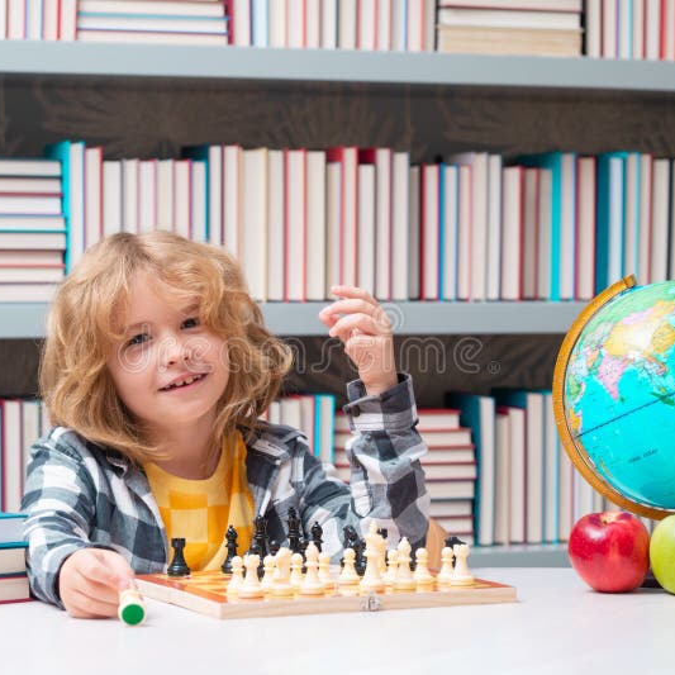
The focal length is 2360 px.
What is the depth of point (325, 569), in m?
2.334
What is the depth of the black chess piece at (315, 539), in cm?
241.4
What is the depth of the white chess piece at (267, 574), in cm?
230.3
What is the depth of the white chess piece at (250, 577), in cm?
227.3
